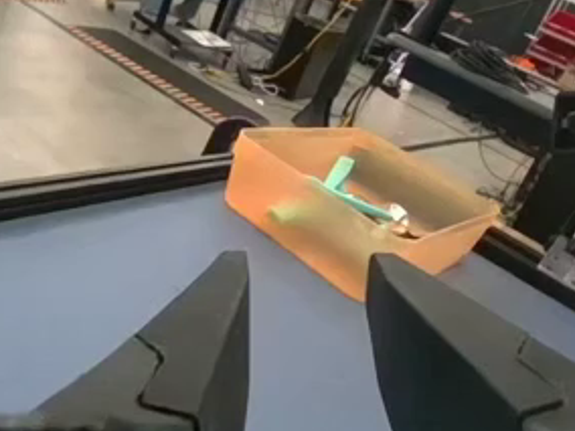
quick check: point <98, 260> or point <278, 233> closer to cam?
Point <98, 260> sits closer.
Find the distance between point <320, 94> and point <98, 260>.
Estimated: 3.932 meters.
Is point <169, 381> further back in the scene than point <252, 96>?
Nope
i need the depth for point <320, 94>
4.261 meters from the camera.
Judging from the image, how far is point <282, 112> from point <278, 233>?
About 3.913 meters apart.
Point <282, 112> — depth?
About 4.409 meters.
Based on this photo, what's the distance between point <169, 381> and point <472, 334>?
I'd say 0.035 meters.
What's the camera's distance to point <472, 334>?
Approximately 0.077 meters.
